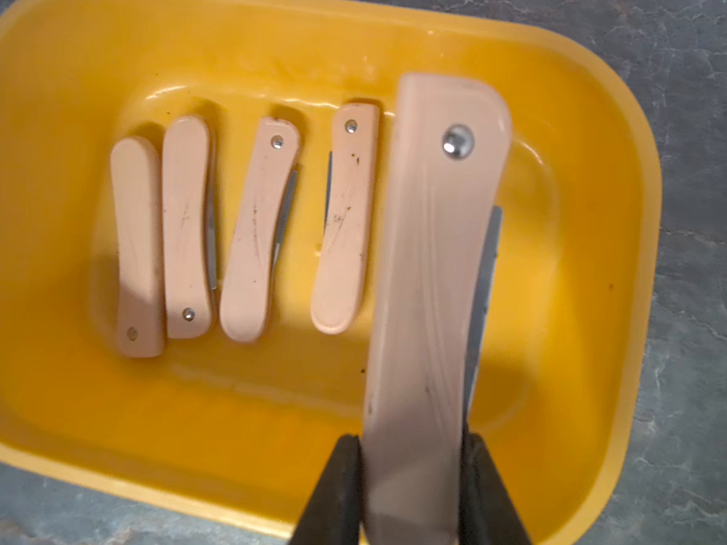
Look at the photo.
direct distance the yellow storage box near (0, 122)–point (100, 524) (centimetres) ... 18
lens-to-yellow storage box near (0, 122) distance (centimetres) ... 17
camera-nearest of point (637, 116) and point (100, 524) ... point (637, 116)
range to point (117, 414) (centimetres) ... 19
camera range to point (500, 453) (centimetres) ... 19
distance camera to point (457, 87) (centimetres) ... 7
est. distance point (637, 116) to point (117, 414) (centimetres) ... 23
